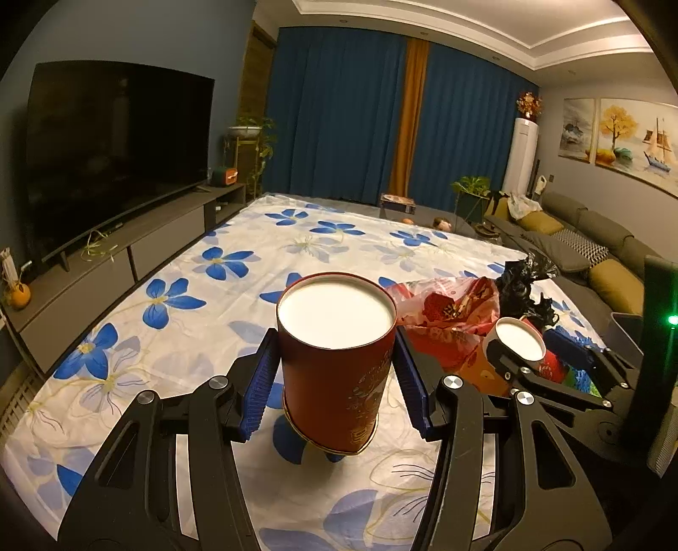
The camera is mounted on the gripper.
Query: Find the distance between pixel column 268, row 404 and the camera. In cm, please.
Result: Around 17.6 centimetres
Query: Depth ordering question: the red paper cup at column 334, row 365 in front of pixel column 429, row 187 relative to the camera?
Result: Yes
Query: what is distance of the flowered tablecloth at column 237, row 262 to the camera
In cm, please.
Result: Around 35.9 centimetres
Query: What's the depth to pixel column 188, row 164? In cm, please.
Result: Around 143.4 centimetres
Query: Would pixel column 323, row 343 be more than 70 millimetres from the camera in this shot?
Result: Yes
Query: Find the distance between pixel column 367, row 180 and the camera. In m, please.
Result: Around 3.126 metres
